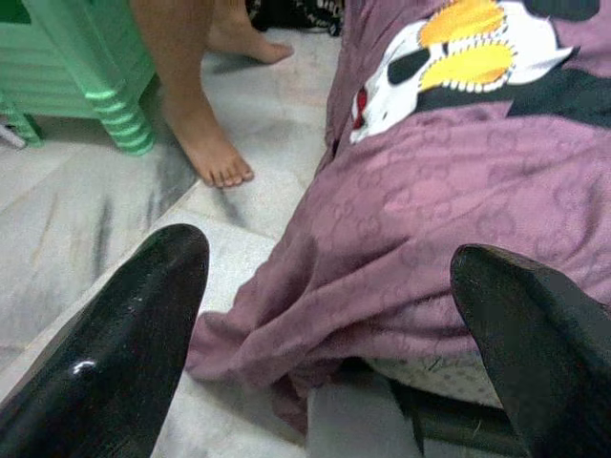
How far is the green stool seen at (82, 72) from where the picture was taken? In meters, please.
0.73 meters
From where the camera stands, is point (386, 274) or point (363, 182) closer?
Point (386, 274)
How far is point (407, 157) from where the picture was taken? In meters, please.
0.23 meters
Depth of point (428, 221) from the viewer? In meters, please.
0.19 meters
